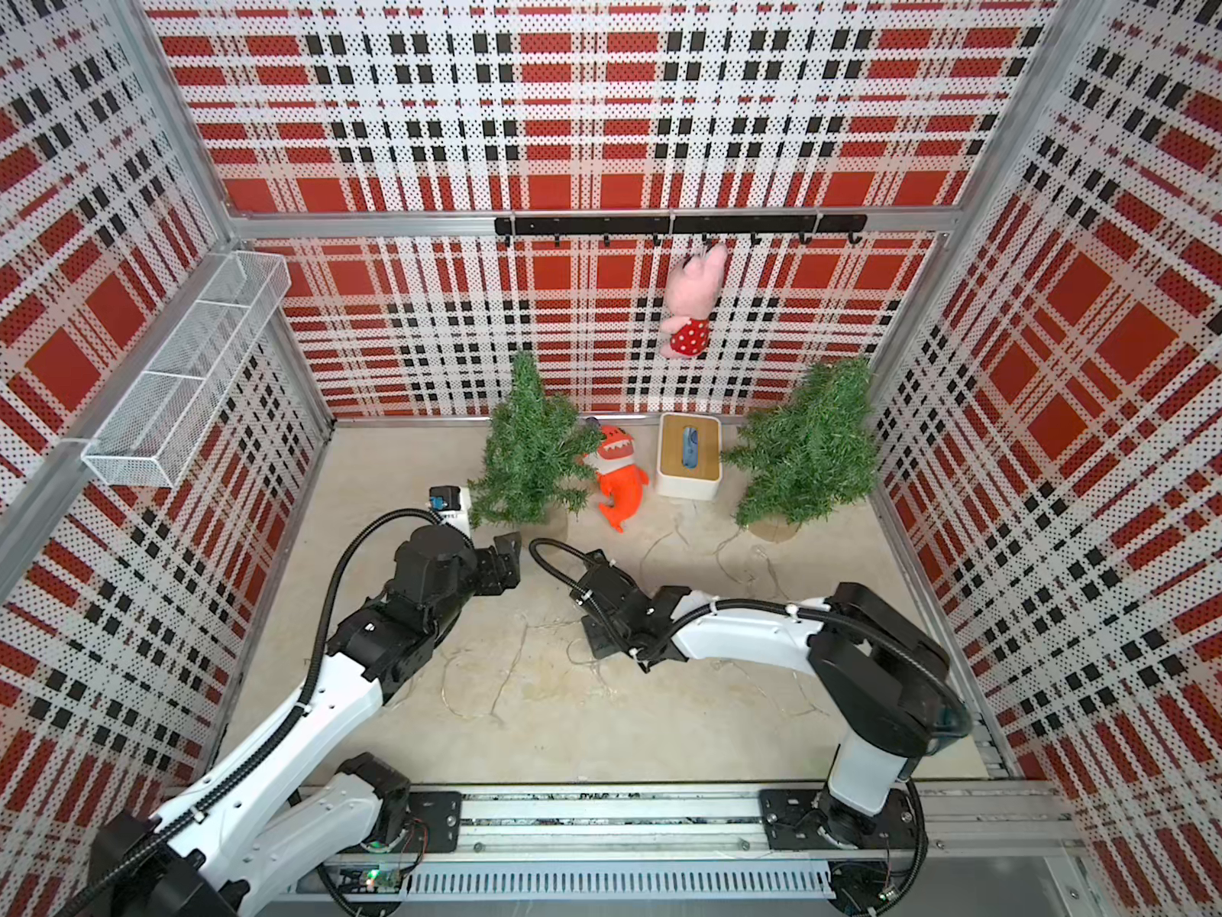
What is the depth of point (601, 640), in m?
0.808
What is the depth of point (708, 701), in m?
0.851
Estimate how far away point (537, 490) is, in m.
0.911
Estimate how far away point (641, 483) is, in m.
1.075
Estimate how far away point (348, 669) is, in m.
0.525
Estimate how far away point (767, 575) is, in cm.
99.0
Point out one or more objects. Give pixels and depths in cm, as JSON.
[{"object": "white wooden tissue box", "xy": [690, 464], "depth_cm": 108.0}, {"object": "red shark plush toy", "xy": [624, 482], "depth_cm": 107.7}]
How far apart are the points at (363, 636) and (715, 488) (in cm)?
72.7
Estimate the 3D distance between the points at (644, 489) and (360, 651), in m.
0.671
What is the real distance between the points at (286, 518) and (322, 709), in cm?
73.4
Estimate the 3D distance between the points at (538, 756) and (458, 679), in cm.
16.8
